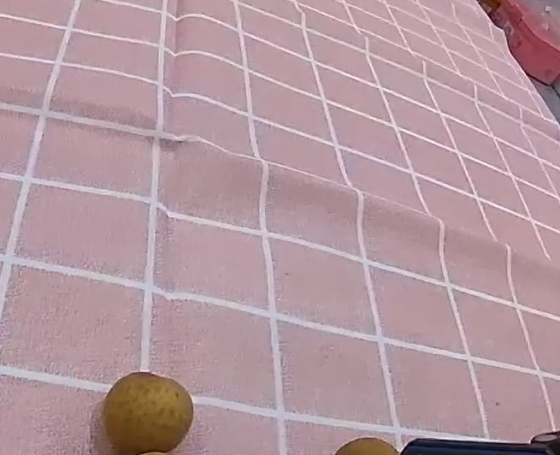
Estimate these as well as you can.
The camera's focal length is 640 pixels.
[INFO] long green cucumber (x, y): not in the image
